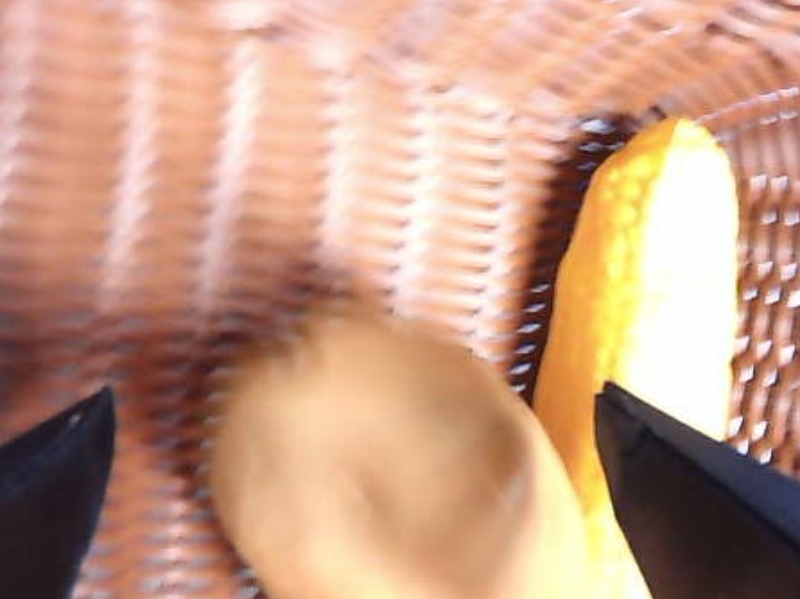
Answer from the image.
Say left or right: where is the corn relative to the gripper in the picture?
right
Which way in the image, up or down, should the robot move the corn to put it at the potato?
down
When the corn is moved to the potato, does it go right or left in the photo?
left
